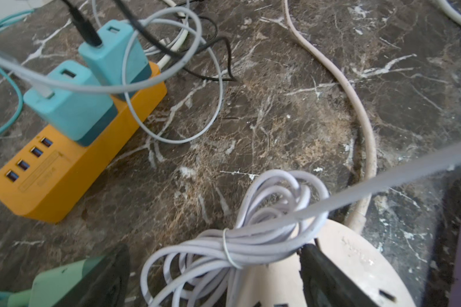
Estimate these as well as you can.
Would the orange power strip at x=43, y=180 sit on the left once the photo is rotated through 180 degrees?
No
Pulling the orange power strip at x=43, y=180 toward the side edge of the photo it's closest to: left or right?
Left
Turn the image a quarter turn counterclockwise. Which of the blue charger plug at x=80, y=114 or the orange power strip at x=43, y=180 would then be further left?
The blue charger plug
